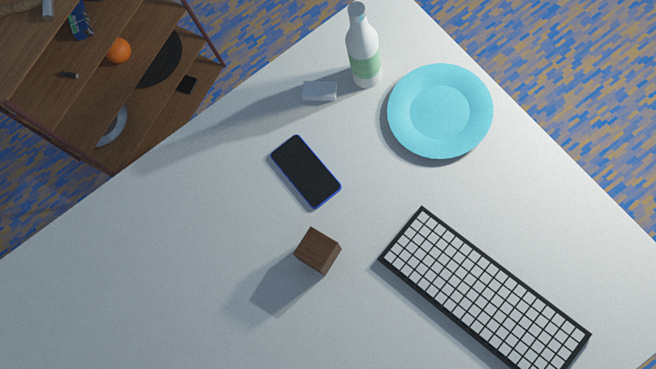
(1) How far from the camera would you say the surface at 646,366 is?
A: 5.8 ft
B: 2.9 ft
C: 1.5 ft
Solution: A
(2) The surface at 184,100 vs the block seen at 319,91, which is nearer the lens?
A: the block seen at 319,91
B: the surface at 184,100
Solution: A
(3) Please report the distance between the lens and the surface at 573,79.
A: 6.8 ft
B: 19.6 ft
C: 11.5 ft
Solution: A
(4) Figure out whether the plate seen at 440,110 or the surface at 28,146 is nearer the camera.
A: the surface at 28,146
B: the plate seen at 440,110
Solution: B
(5) Tell me the distance between the bottle seen at 362,47 and the block seen at 319,91.
A: 1.8 ft
B: 1.0 ft
C: 0.5 ft
Solution: C
(6) So how far away from us is the bottle seen at 362,47 in this picture?
A: 1.1 ft
B: 6.1 ft
C: 2.0 ft
D: 3.5 ft
Solution: D
(7) So is the surface at 22,189 further from the camera than 3.4 ft, would you say?
A: No
B: Yes
Solution: B
